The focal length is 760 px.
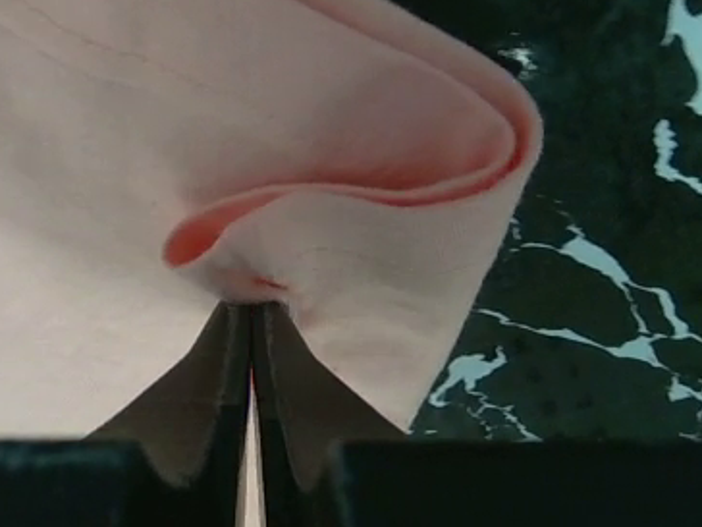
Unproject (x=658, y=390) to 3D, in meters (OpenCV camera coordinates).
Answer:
(0.067, 0.028, 0.178)

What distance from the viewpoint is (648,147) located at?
128 millimetres

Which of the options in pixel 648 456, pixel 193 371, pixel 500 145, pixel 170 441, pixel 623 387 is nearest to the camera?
pixel 648 456

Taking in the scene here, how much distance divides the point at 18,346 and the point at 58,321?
0.046ft

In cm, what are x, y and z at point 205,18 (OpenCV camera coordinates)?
(-2.1, -3.5, 10.5)

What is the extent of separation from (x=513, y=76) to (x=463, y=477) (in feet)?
0.302

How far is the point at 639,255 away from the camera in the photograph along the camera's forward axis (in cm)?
14.6

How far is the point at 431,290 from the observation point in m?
0.146

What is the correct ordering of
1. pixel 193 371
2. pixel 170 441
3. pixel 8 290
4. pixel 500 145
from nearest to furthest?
pixel 170 441, pixel 193 371, pixel 500 145, pixel 8 290

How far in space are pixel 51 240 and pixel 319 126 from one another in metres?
0.055

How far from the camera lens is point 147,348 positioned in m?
0.157

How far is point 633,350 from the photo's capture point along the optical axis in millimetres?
167

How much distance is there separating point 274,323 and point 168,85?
4.2cm

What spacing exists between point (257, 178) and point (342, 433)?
5.5 centimetres

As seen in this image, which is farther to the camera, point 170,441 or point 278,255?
point 278,255

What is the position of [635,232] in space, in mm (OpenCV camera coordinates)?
(50, -6, 142)

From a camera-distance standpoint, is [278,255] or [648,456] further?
[278,255]

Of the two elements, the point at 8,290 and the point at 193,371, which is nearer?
the point at 193,371

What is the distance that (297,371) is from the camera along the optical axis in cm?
10.3

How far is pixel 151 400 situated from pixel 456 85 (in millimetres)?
64

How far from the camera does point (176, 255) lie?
0.136 m

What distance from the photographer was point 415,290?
0.476ft

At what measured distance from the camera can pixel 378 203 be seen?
5.04 inches
